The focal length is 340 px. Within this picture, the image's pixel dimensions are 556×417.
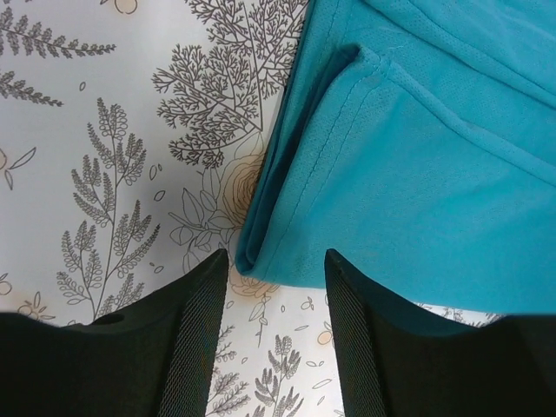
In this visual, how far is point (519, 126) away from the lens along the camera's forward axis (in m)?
0.194

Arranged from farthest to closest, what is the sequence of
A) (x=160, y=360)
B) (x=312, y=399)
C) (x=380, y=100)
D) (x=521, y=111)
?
(x=312, y=399) > (x=521, y=111) > (x=380, y=100) > (x=160, y=360)

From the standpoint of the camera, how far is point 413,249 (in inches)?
7.76

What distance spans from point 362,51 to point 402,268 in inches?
4.88

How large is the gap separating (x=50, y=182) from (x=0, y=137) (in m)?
0.021

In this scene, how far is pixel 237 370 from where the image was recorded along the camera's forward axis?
18.7 centimetres

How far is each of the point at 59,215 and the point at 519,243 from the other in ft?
0.868

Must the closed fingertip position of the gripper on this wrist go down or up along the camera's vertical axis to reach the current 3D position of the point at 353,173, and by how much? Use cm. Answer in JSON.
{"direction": "up", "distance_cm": 3.8}

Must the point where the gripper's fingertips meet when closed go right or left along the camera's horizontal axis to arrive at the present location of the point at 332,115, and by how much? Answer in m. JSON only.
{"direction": "right", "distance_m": 0.024}

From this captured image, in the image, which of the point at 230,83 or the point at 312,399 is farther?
the point at 312,399

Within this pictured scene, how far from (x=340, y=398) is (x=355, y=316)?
165 millimetres

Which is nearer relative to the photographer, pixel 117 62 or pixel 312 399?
pixel 117 62

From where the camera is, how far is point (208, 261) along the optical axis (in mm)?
128

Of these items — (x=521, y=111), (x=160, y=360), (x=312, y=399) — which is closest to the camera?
(x=160, y=360)

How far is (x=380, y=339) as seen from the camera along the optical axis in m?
0.067

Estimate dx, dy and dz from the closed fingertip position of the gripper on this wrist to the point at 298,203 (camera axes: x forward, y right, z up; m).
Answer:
(0.005, 0.010, 0.023)

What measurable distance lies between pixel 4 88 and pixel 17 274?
71mm

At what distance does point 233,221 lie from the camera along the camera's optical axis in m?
0.159

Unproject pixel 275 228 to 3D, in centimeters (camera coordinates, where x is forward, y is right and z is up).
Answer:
(15.5, -0.1, -0.7)

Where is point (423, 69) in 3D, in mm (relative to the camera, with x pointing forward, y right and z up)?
(164, 70, 69)

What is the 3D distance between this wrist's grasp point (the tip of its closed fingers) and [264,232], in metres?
0.014

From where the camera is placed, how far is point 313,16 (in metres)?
0.140

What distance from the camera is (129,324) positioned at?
0.229ft

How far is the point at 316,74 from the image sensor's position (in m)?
0.146

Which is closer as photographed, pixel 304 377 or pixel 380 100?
pixel 380 100

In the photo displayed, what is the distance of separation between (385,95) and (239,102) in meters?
0.063

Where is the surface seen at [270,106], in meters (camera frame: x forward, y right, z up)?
(0.149, -0.003, 0.046)
